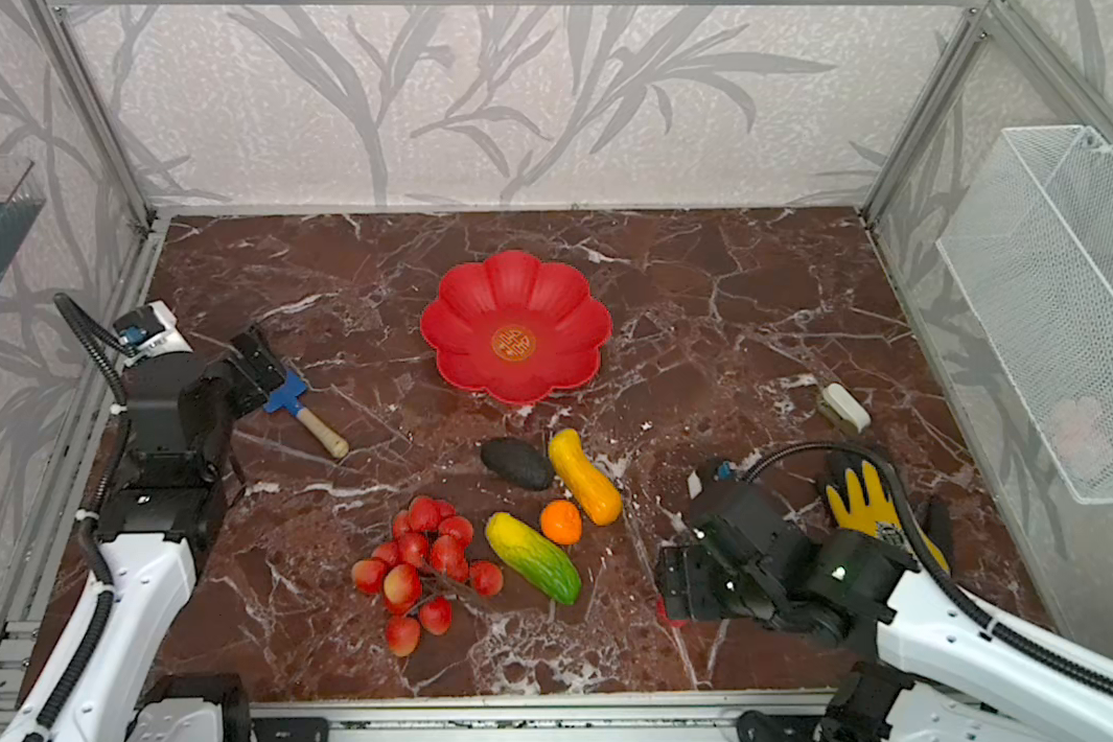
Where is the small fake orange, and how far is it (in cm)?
(561, 519), 87.5 cm
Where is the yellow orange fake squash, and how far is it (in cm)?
(601, 497), 90.0 cm
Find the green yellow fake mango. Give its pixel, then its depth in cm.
(537, 559), 84.5 cm
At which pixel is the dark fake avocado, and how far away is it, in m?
(529, 467), 0.911 m
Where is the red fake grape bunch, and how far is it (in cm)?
(418, 575), 81.5 cm
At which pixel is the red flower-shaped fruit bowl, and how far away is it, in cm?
(515, 327), 110.4 cm
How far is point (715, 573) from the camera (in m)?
0.73
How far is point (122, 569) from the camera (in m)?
0.54
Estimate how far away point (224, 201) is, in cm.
126.7
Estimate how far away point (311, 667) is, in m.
0.81
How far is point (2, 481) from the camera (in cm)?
93.0
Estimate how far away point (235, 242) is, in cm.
119.9
